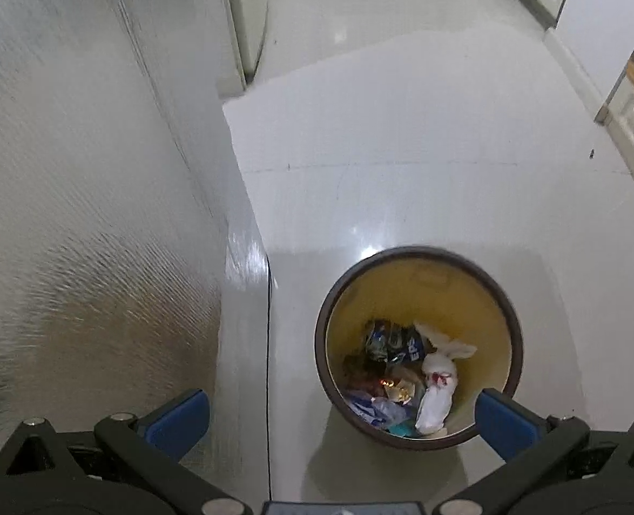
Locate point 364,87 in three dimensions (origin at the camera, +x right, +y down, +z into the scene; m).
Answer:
(0.126, -0.478, 1.050)

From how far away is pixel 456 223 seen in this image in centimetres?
81.9

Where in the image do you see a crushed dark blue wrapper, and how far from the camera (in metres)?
(392,342), 0.603 metres

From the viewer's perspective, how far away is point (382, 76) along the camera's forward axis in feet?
3.51

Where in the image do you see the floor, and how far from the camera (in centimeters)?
(397, 148), 93.0 centimeters

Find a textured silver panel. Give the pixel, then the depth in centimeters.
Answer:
(46, 175), 12.7 centimeters

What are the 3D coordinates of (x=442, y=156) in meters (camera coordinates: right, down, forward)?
(0.295, -0.247, 0.914)

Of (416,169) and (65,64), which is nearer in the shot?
(65,64)

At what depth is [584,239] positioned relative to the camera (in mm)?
789

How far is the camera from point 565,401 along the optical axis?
0.62m

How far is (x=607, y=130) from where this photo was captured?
96.0 centimetres

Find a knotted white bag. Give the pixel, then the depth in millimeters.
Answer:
[438, 391], 550 millimeters

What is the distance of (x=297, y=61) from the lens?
1.12 metres

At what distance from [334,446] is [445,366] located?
235mm

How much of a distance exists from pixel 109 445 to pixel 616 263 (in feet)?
3.32

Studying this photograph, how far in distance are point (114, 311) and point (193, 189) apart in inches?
5.91

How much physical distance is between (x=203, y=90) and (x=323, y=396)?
523 millimetres

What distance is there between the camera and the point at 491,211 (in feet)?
2.73

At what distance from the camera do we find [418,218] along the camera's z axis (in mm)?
830

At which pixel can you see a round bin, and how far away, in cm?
(419, 347), 59.1 cm

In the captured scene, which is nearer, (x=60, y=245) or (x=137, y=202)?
(x=60, y=245)

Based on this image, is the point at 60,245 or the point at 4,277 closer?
the point at 4,277
